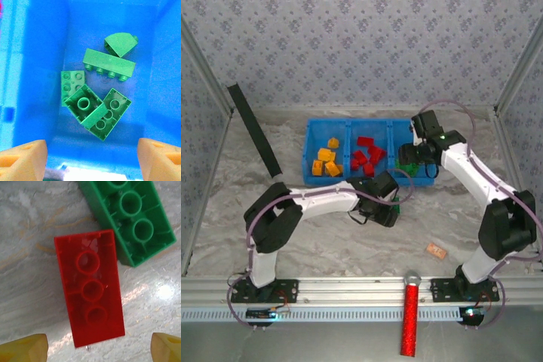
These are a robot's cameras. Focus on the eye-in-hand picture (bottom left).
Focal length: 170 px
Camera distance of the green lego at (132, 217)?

around 9.4 centimetres

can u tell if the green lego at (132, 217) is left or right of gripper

right

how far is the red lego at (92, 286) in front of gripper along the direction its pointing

around 1.6 centimetres

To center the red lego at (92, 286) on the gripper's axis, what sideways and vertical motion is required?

left 0.4 centimetres; up 2.7 centimetres

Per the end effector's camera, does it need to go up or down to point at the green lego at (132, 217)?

up

